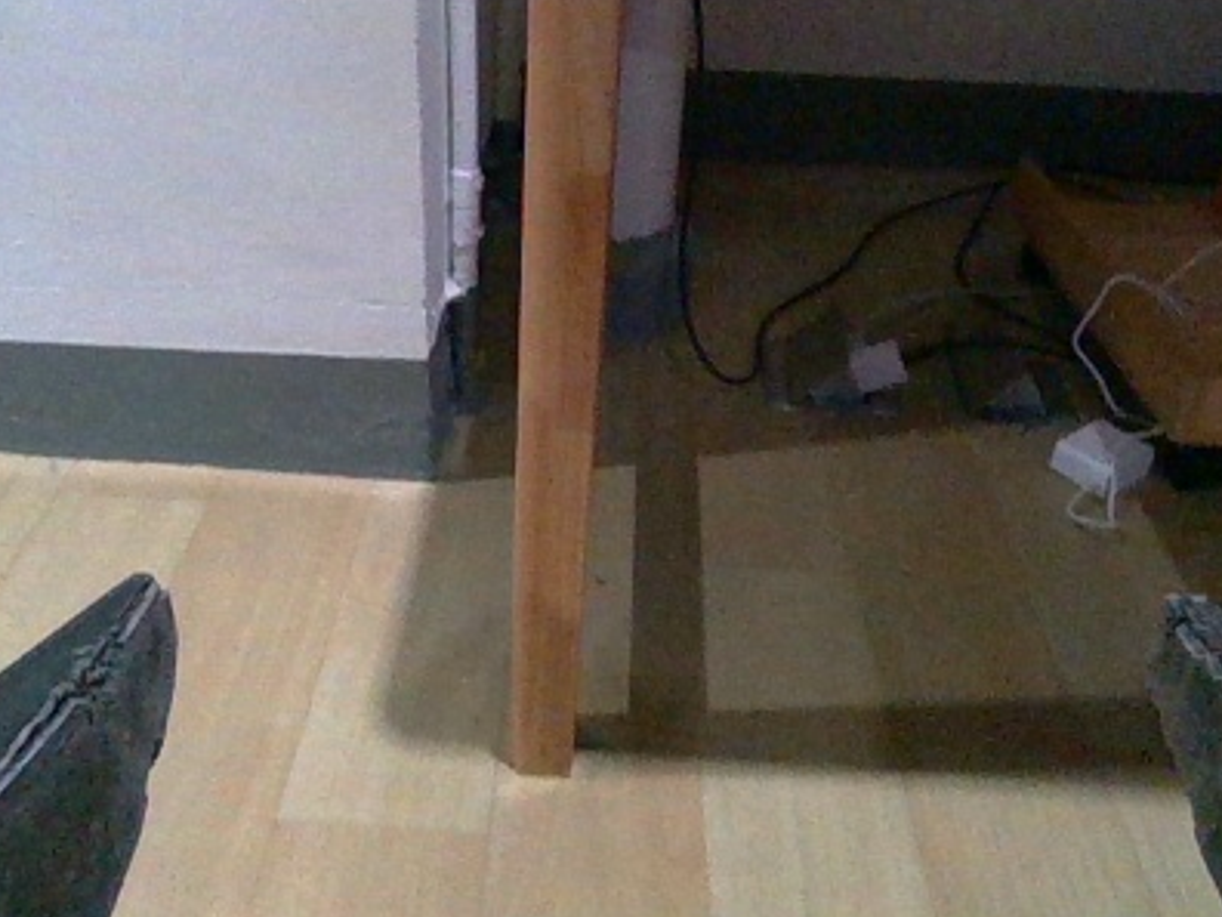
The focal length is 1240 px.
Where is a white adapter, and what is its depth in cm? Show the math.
Position in the image: (1097, 455)
Edges: (1066, 439), (1139, 479)
Apparent size = √((1139 - 1066)² + (479 - 439)²) = 83 px
Actual size ≈ 6.2 cm
Depth = focal length · actual size / apparent size = 1240 · 6.2 / 83 = 92.6 cm
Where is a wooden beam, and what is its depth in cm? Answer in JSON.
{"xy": [569, 393], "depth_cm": 56.2}
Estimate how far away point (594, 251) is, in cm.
52.8
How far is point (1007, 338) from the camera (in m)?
1.181
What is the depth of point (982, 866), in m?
0.675
